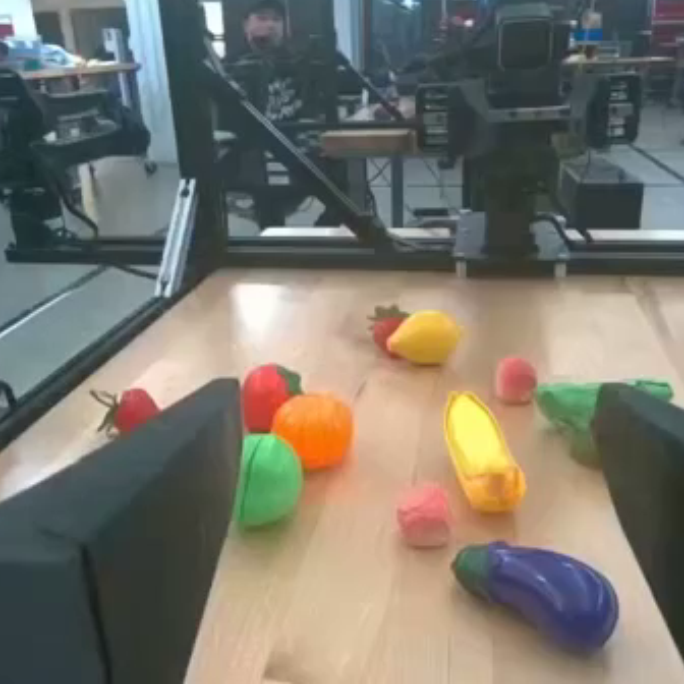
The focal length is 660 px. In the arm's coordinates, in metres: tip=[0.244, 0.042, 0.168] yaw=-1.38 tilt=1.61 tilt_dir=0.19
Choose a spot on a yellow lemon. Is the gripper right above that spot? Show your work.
Yellow lemon: pixel (424, 340)
Where the gripper would land: below the image
Error right in the image ≈ 0.036 m
Error up in the image ≈ 0.398 m
Image right, in the arm's axes = (cos(yaw), sin(yaw)) = (cos(-1.38), sin(-1.38)) = (0.190, -0.982)
Image up, in the arm's axes = (-sin(yaw), cos(yaw)) = (0.982, 0.190)
Move = error right * image right + error up * image up = 0.036 * (0.190, -0.982) + 0.398 * (0.982, 0.190) = (0.398, 0.040) m
Target = tip + move = (0.244, 0.042) + (0.398, 0.040) = (0.642, 0.082) m
Distance to move = sqrt(0.398^2 + 0.040^2) = 0.400 m
Lined up (within 0.02 m)? 0.400 >= 0.02, so no
